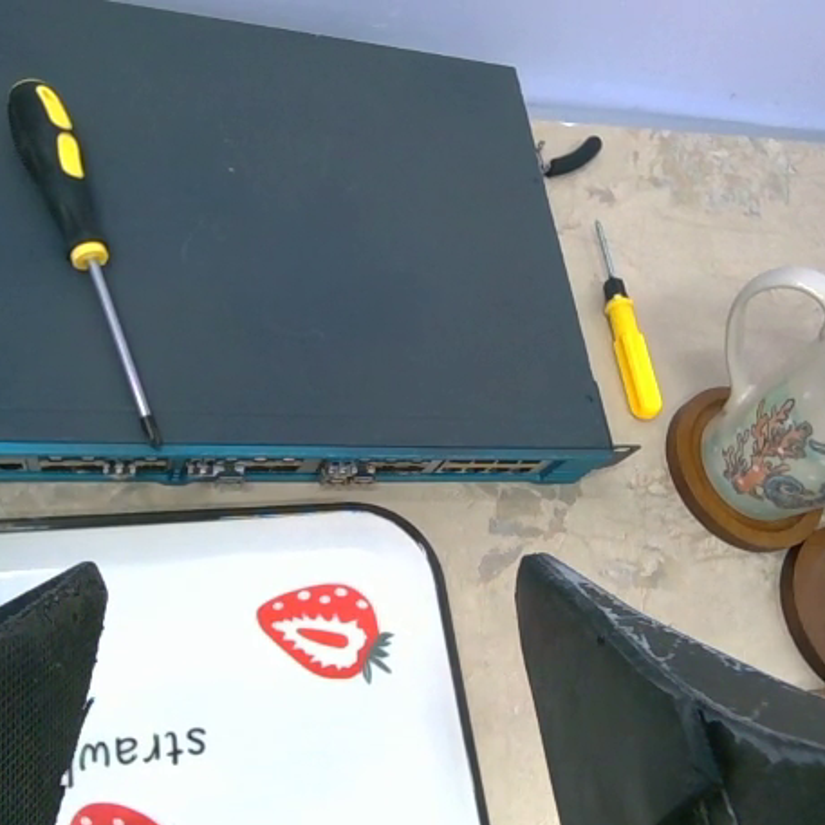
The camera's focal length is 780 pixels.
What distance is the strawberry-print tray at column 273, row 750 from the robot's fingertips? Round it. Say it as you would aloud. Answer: Nine inches
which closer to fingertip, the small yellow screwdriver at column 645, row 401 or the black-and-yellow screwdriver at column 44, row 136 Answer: The black-and-yellow screwdriver
